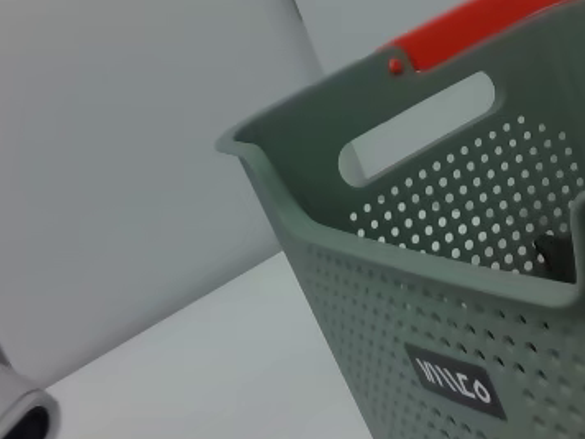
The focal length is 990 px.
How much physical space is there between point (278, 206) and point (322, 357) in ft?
0.90

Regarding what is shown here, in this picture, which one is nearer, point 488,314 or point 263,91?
point 488,314

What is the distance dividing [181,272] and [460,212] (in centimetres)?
39.0

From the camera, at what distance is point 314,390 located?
649mm

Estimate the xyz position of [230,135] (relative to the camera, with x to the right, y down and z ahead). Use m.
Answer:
(-0.030, -0.041, 0.486)

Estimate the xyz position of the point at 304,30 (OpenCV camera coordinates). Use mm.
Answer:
(11, -176, 916)

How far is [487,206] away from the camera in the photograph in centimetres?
58.2

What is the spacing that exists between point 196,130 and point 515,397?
1.947 feet

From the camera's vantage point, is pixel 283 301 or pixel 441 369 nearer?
pixel 441 369

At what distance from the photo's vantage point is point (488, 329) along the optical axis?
33.0cm

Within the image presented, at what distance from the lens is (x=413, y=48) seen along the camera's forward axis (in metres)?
0.56

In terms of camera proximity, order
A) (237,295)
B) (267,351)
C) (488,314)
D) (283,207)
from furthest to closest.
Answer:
(237,295), (267,351), (283,207), (488,314)

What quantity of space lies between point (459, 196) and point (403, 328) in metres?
0.20

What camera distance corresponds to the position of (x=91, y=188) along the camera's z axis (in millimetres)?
864

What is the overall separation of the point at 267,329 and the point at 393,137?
0.23 metres

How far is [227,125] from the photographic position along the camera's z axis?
2.965 ft

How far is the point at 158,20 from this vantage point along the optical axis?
2.825 feet

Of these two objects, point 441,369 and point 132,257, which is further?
point 132,257

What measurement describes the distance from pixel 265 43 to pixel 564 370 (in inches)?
25.34

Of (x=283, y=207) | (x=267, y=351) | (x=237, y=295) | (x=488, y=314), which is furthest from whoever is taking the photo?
(x=237, y=295)

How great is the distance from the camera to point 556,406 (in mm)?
321

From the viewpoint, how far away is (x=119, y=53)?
2.798ft

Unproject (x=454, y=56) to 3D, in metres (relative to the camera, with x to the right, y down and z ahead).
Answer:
(0.092, -0.093, 0.563)
